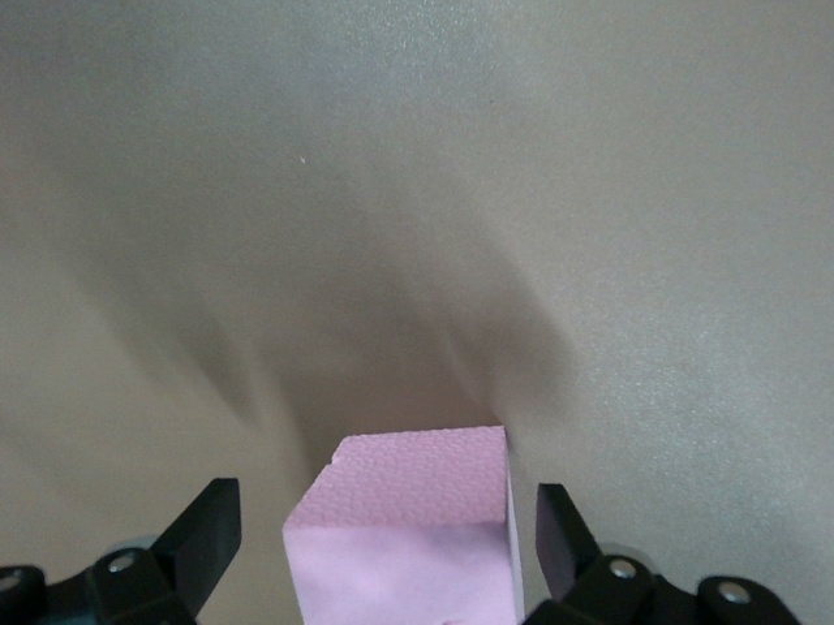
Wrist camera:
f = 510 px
Please estimate the fingertips' distance from the pink block at x=398, y=534.
~3.7cm

